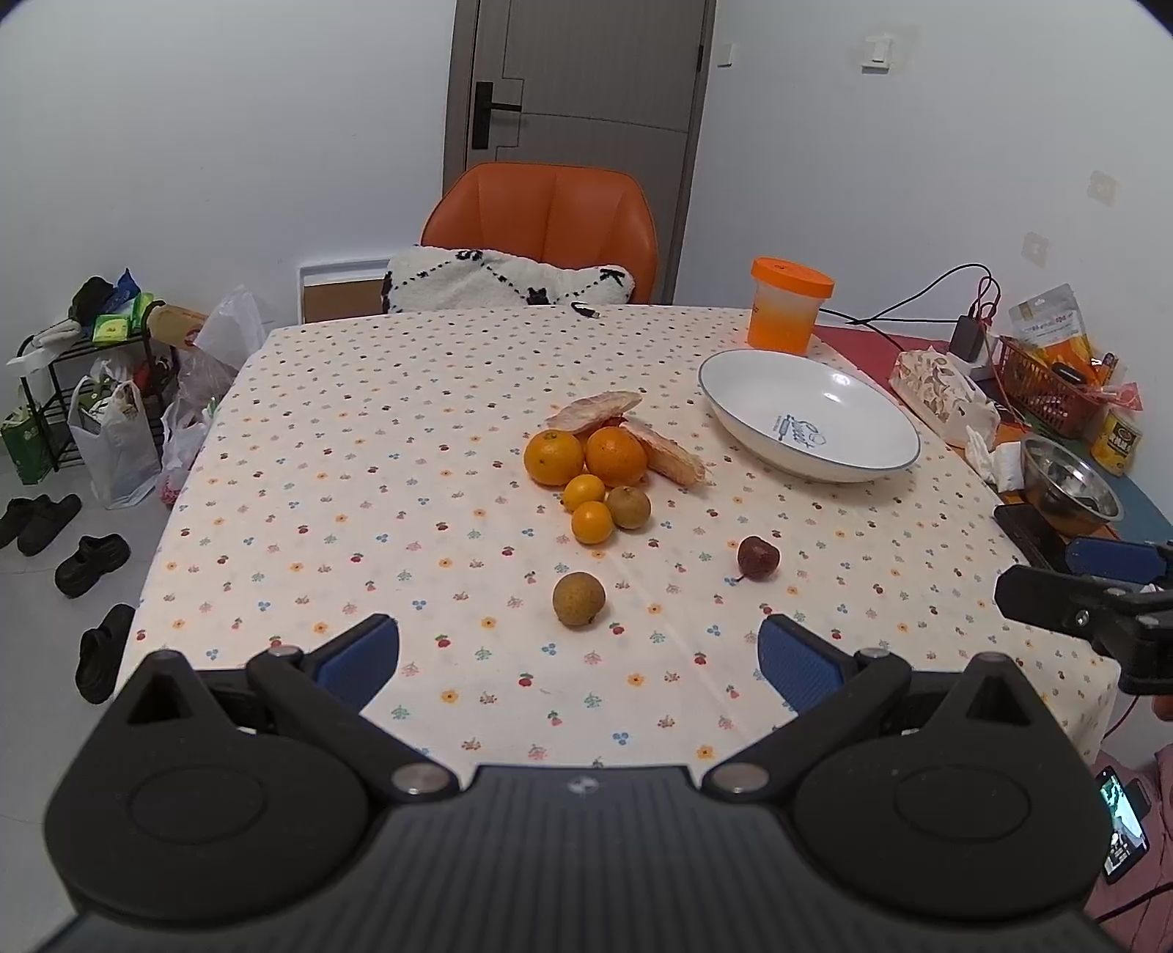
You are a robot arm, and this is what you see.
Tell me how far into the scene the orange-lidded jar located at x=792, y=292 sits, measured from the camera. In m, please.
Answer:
Close to 0.555m.
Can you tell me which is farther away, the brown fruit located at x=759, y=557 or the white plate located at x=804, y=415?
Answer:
The white plate is further away.
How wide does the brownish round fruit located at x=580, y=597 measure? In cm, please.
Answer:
I'd put it at 2.6cm.
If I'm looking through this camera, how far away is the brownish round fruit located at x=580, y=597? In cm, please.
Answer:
Around 26.3cm.
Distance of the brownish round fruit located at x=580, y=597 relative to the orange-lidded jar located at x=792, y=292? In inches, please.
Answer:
Roughly 18.3in in a straight line.
